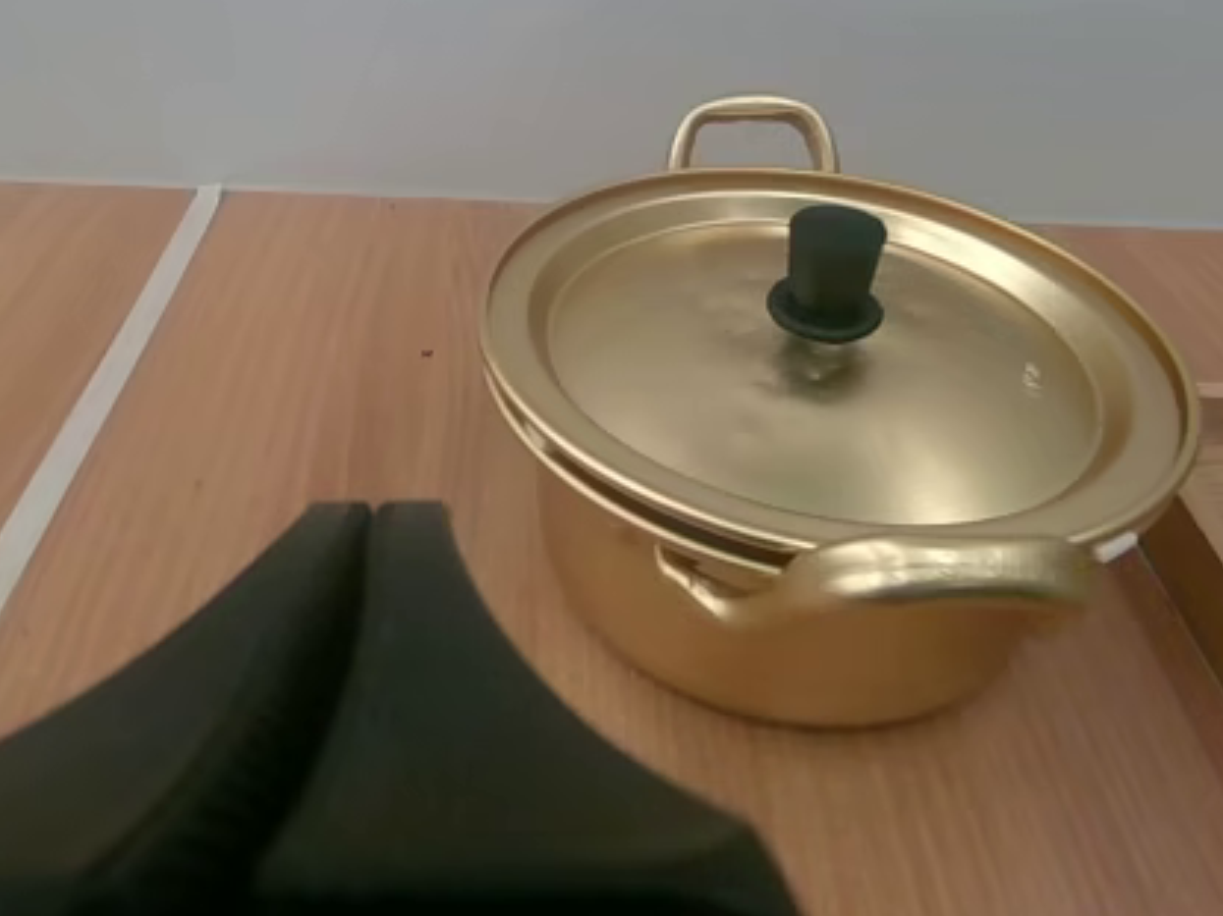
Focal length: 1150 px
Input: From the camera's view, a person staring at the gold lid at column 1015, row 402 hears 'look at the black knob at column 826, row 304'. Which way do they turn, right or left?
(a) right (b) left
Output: (b)
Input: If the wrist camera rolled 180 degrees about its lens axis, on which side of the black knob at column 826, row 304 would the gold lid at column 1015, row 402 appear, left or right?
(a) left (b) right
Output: (a)
